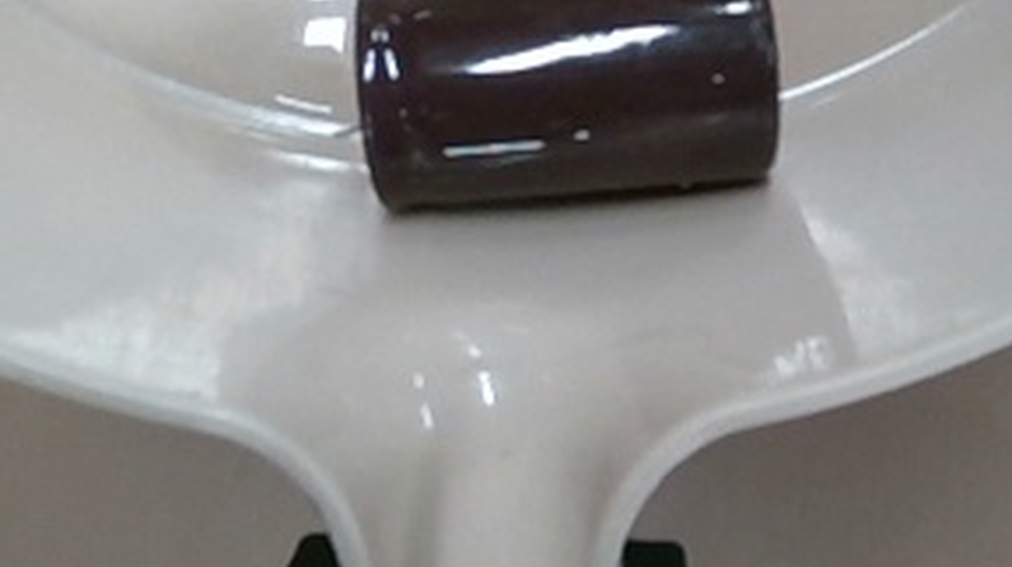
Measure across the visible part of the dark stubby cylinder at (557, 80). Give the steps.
Actual size ~ 4.9 cm
Edges: (358, 96), (774, 64)
Size in the image = sqrt((774 - 358)**2 + (96 - 64)**2) = 417 px
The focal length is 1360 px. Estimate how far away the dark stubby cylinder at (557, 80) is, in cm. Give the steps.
Distance = focal length * actual size / size in the image = 1360 * 4.9 / 417 = 16.0 cm
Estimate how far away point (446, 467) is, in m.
0.145
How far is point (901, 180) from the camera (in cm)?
16.0
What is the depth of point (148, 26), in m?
0.174
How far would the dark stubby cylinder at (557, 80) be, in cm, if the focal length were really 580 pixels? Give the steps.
Distance = focal length * actual size / size in the image = 580 * 4.9 / 417 = 6.8 cm
